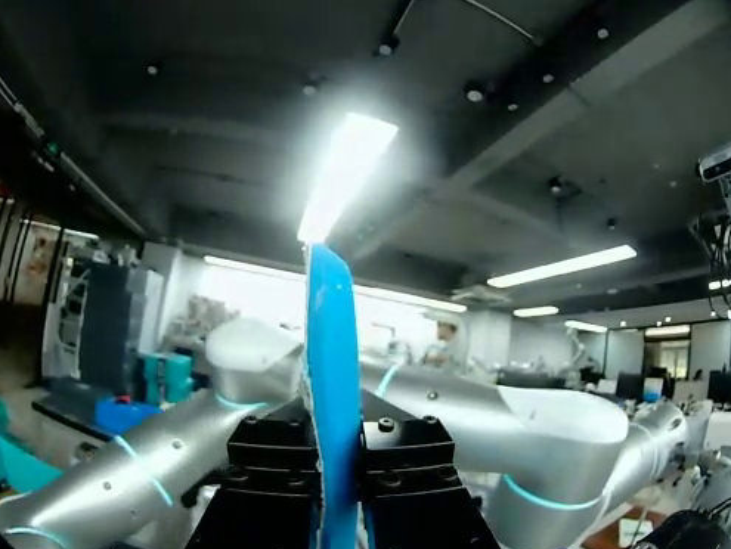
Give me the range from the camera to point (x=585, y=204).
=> It's roughly 2694 mm from the lens.
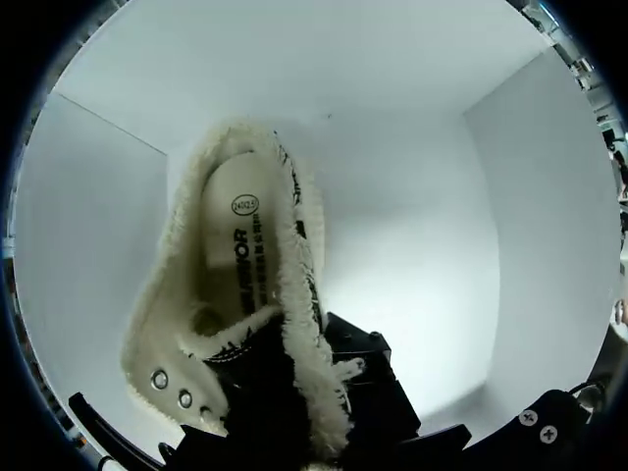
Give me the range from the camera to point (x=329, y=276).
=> It's roughly 140 mm from the lens.
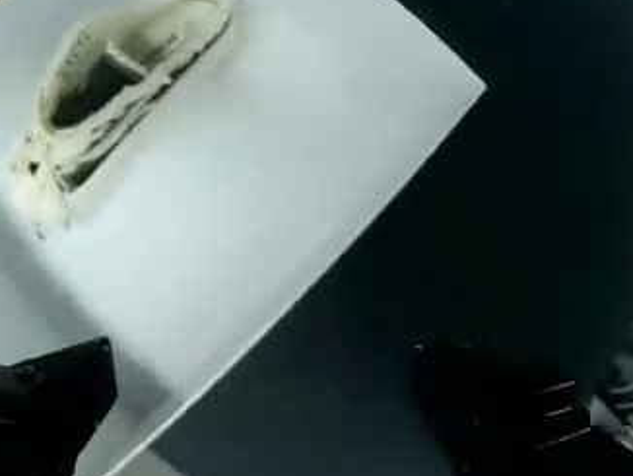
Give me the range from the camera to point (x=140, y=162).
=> It's roughly 329 mm from the lens.
